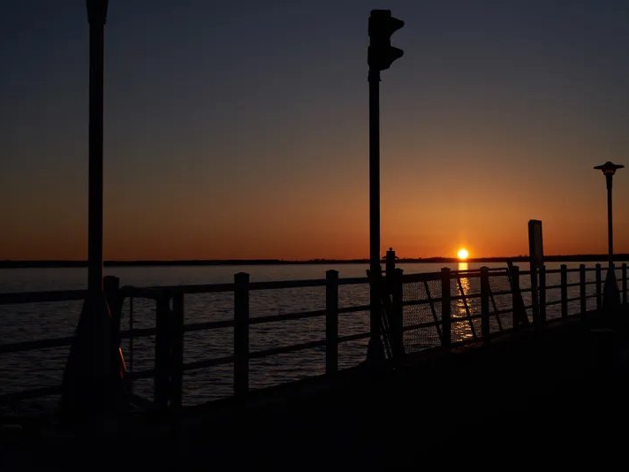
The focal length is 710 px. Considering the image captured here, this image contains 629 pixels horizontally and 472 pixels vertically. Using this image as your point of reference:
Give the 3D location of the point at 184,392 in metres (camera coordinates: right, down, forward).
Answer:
(-3.48, 4.19, 18.97)

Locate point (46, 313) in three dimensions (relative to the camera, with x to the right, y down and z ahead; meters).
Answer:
(-25.00, 7.21, 65.92)

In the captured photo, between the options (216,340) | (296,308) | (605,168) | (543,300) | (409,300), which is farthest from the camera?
(296,308)

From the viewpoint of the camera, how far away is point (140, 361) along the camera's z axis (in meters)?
28.0

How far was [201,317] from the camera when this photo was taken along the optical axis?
4974cm

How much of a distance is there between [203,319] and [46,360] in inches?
737

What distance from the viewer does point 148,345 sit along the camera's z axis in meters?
33.7

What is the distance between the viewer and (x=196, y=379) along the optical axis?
21562mm

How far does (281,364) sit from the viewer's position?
24.5 meters

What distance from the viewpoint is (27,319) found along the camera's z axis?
5680 cm

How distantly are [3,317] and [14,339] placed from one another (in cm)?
2173

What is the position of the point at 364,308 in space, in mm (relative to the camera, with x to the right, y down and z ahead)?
(713, 1030, 10195)

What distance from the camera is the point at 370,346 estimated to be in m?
9.72

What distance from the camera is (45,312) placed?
6759cm

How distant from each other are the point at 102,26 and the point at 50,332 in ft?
135

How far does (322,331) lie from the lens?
125ft

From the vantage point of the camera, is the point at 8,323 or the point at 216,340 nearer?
the point at 216,340

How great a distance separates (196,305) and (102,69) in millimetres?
60963

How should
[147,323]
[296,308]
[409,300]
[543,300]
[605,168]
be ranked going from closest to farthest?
[409,300] → [543,300] → [605,168] → [147,323] → [296,308]

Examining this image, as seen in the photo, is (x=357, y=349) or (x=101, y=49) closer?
(x=101, y=49)

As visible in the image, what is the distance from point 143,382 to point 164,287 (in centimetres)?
1498

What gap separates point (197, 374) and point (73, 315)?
42.7 m

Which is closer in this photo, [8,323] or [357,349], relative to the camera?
[357,349]
